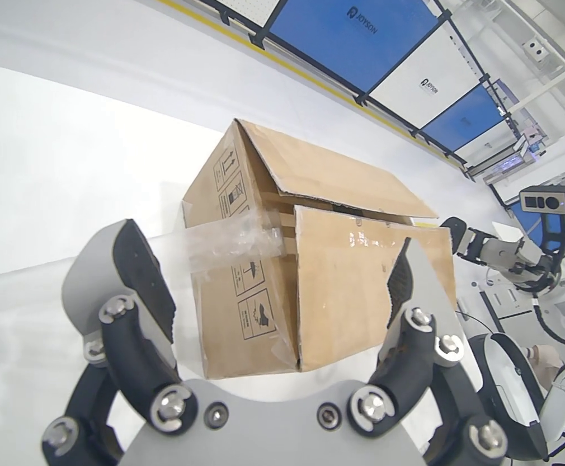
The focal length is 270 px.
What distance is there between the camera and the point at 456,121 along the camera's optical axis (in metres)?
3.719

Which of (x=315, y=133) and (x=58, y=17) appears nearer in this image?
(x=58, y=17)

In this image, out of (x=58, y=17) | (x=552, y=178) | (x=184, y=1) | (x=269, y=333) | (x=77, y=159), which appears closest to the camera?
(x=269, y=333)

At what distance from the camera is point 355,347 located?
225 mm

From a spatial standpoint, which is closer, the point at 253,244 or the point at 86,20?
the point at 253,244

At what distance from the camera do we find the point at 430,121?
367.0 cm

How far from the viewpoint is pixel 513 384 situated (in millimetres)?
1521

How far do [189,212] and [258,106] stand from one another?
1671mm

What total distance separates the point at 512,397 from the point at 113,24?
118.91 inches

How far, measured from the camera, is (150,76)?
1.312 meters

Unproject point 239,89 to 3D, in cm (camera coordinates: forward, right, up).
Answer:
(174.2, -28.9, 96.3)

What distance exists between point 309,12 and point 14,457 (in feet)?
8.946

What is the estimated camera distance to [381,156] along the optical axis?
9.031 feet

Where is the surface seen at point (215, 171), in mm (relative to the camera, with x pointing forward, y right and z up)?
(301, -76, 70)

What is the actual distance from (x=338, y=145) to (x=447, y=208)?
1941 mm

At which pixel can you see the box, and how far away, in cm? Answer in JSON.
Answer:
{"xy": [364, 283], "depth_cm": 24.8}

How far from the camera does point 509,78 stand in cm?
493.1

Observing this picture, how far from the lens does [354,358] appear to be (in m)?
0.458
